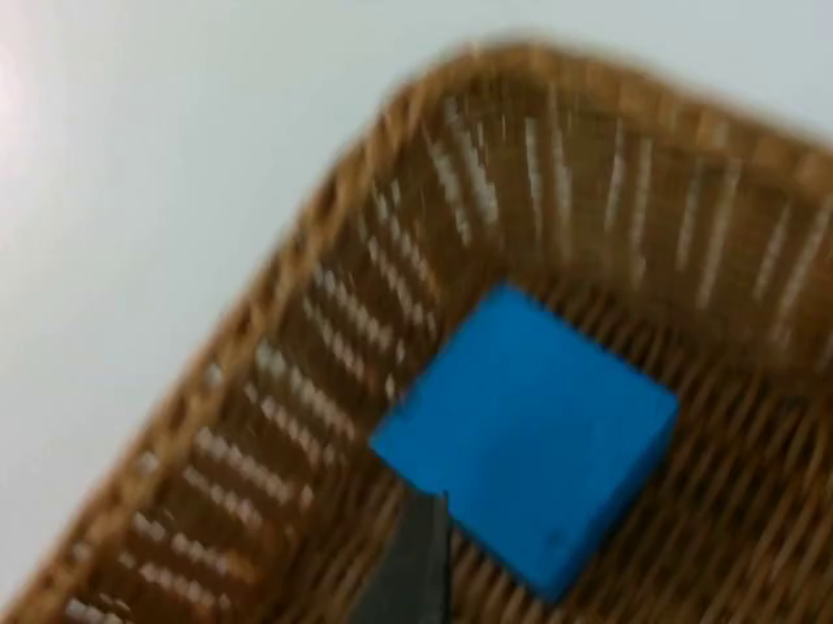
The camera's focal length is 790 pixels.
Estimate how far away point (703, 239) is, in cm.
21.2
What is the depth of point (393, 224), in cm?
21.7
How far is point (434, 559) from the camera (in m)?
0.094
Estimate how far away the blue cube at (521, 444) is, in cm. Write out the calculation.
Real size ≈ 5.0 cm
Opposite edges: (459, 522), (601, 348)
Apparent size = √((601 − 459)² + (522 − 348)²) = 225 px
Depth = focal length × real size ÷ apparent size = 790 × 5.0 ÷ 225 = 17.6 cm
